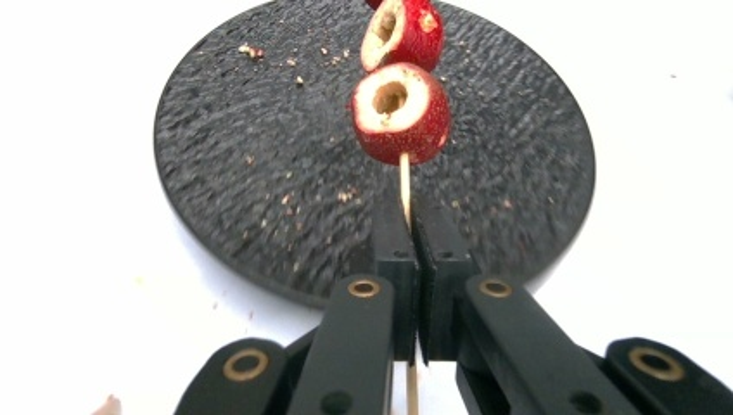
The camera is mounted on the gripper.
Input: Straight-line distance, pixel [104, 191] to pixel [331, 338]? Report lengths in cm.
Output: Roughly 16.1 centimetres in a straight line.
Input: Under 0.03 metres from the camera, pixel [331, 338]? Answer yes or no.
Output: no
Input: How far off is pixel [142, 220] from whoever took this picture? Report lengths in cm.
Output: 16.4 centimetres from the camera.
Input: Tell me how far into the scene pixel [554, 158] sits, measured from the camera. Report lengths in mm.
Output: Around 181 millimetres.
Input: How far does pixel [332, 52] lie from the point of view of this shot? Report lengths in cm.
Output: About 21.7 centimetres.
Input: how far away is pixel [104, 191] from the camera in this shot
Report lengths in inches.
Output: It's 6.7 inches away.
